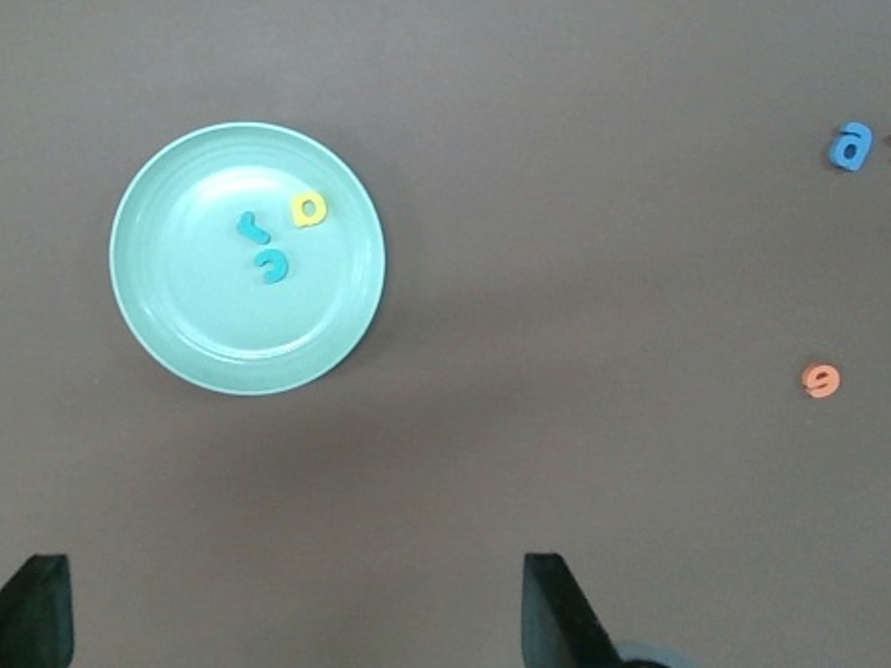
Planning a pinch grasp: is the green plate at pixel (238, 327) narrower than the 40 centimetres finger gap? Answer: Yes
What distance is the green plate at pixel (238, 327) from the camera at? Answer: 0.573 metres
